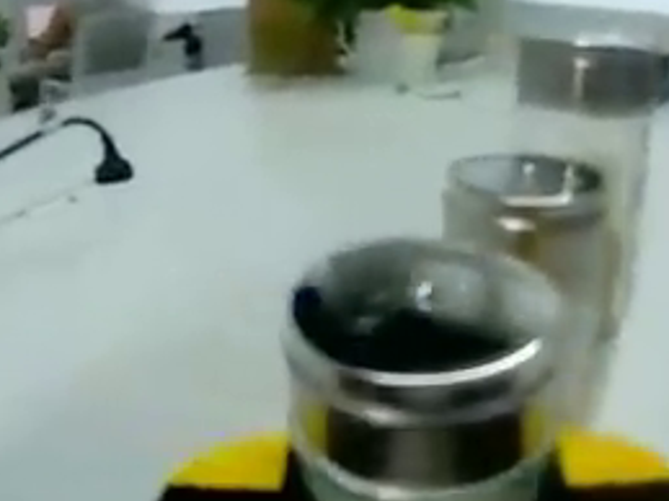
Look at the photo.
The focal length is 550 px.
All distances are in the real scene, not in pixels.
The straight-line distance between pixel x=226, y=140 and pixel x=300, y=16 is 56.5 centimetres.
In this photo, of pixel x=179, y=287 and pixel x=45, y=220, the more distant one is pixel x=45, y=220.
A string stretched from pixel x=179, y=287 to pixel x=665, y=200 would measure 34.2 centimetres.
